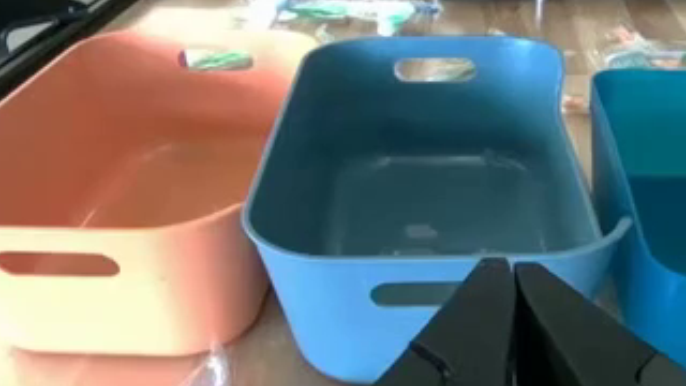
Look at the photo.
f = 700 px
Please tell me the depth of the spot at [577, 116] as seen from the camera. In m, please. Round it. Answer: About 0.48 metres.
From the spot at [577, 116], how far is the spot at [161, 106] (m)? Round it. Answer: About 0.28 metres.
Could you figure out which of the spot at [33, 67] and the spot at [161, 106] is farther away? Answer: The spot at [33, 67].
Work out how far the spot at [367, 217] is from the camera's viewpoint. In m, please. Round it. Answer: About 0.40 metres.
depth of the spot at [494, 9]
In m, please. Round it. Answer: About 0.68 metres.
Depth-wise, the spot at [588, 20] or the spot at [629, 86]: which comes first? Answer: The spot at [629, 86].
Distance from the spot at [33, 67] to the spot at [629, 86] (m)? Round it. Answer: About 0.47 metres.
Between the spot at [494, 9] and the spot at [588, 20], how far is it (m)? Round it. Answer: About 0.09 metres.
